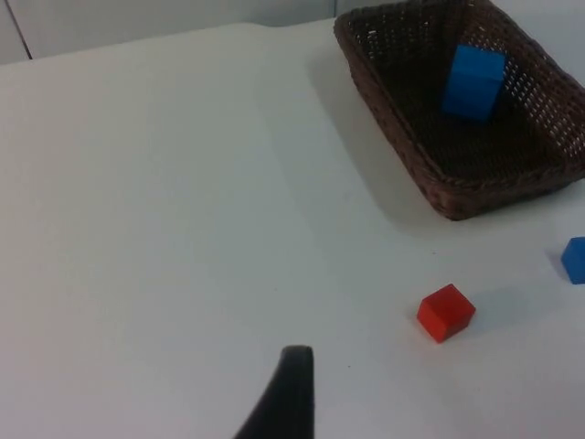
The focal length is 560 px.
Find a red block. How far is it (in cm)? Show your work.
Position in the image: (445, 313)
Edge pixels: (425, 328), (464, 297)
Size in the image = √((464 − 425)² + (328 − 297)²) = 50 px
Real size ≈ 3.9 cm
Depth = focal length × real size / size in the image = 560 × 3.9 / 50 = 43.7 cm
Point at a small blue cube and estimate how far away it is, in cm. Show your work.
Position in the image: (476, 78)
Edge pixels: (450, 77), (499, 89)
Size in the image = √((499 − 450)² + (89 − 77)²) = 50 px
Real size ≈ 4.9 cm
Depth = focal length × real size / size in the image = 560 × 4.9 / 50 = 54.9 cm
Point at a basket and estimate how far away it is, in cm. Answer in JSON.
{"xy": [472, 168], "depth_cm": 54.8}
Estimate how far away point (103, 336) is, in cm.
44.5
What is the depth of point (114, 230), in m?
0.514
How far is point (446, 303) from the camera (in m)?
0.431
